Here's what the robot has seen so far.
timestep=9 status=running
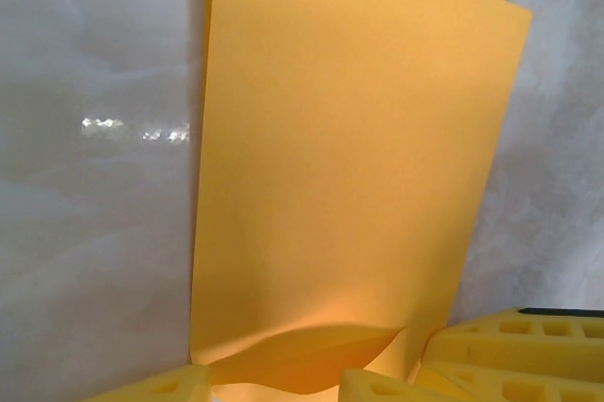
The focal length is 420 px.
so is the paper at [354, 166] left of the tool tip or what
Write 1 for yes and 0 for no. 0
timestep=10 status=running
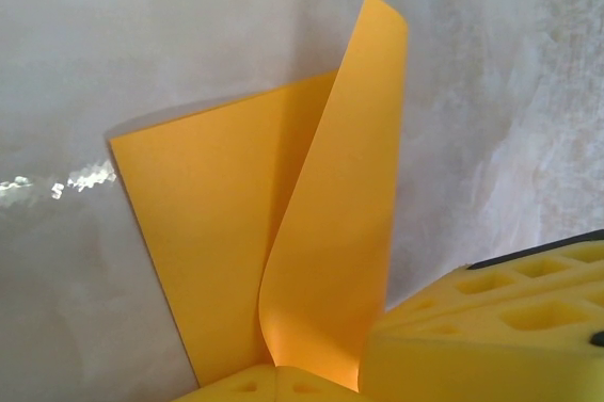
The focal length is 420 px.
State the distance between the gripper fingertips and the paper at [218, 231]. ~3.8 cm
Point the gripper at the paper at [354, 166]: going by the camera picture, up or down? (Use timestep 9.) up
